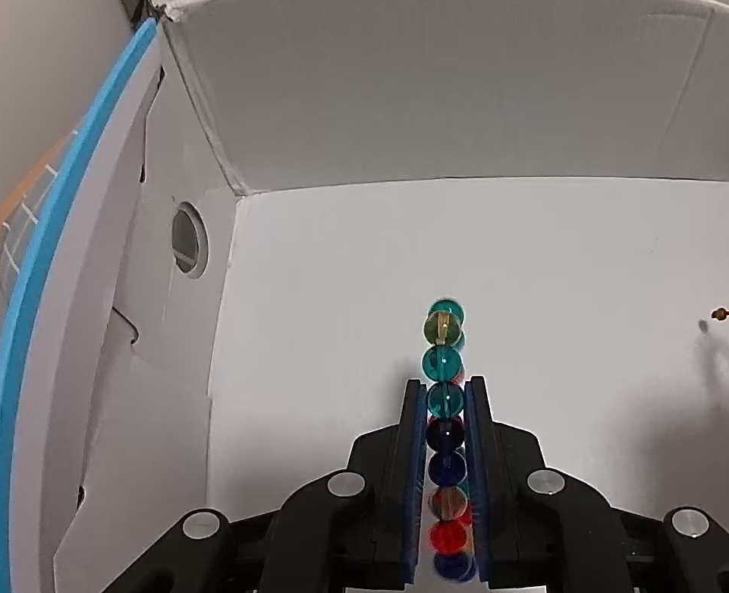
Prompt: Find the depth of the point at [645, 358]. In centimetres, please.
Response: 18.4 cm

Prompt: How much distance separates the camera from the point at [705, 203], in centimetres?
Response: 21.7 cm

Prompt: Quick one: depth of the point at [266, 236], in centimetres?
Response: 23.7 cm

Prompt: Could you tell me how far apart the point at [705, 203] and the point at [509, 570] really are, in centimetres?
Response: 25.6 cm

